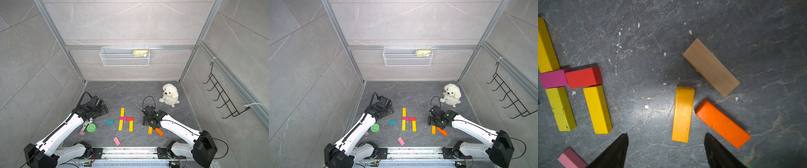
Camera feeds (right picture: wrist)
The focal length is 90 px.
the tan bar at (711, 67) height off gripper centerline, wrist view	1.8 inches up
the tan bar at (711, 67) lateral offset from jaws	2.5 inches to the right
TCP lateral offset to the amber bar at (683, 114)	0.9 inches to the right
